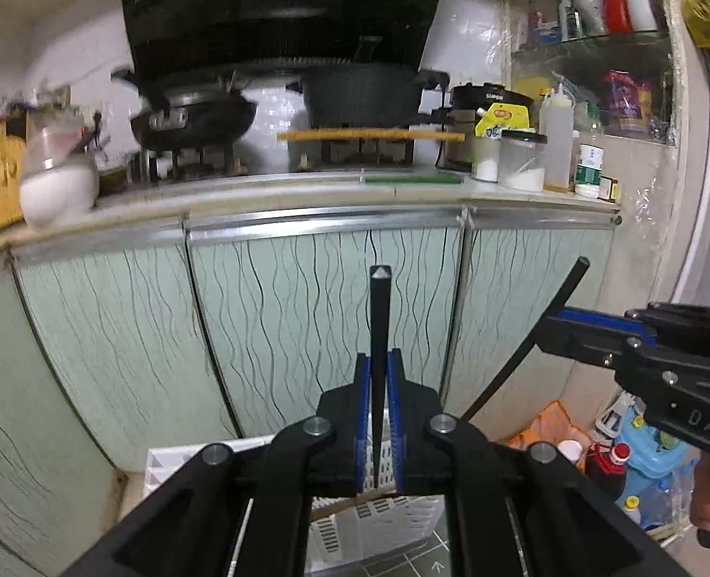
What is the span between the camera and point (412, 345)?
601 mm

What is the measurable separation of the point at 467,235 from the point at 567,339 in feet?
1.34

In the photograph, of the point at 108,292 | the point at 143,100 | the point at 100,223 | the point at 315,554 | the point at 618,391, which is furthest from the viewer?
the point at 143,100

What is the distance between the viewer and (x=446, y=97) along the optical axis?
91.7 centimetres

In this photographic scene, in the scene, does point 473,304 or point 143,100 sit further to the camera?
point 143,100

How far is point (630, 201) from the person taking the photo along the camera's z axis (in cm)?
52.3

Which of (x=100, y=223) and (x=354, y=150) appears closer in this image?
(x=100, y=223)

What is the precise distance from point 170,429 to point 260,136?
0.86 meters

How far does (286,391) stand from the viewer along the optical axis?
60.1cm

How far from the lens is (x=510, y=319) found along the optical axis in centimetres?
60.5

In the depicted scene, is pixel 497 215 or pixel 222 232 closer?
pixel 222 232

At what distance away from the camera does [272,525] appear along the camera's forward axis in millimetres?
48

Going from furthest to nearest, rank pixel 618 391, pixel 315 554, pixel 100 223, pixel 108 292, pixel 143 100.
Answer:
pixel 143 100 > pixel 618 391 > pixel 108 292 > pixel 100 223 > pixel 315 554

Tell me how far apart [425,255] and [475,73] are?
0.85 meters

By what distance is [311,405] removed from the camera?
2.056 feet

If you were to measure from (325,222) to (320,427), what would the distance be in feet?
1.38

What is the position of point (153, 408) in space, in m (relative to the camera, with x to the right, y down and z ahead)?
(-0.440, 0.259, 0.568)

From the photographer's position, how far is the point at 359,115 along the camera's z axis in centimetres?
62.2

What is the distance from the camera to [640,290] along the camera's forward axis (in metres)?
0.53

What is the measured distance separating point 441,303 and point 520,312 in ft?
0.62

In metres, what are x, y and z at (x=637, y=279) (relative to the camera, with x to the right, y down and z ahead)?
(0.648, -0.019, 0.534)

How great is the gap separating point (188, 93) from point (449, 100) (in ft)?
2.63

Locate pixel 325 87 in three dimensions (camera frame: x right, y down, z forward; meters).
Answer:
(-0.072, -0.442, 0.615)
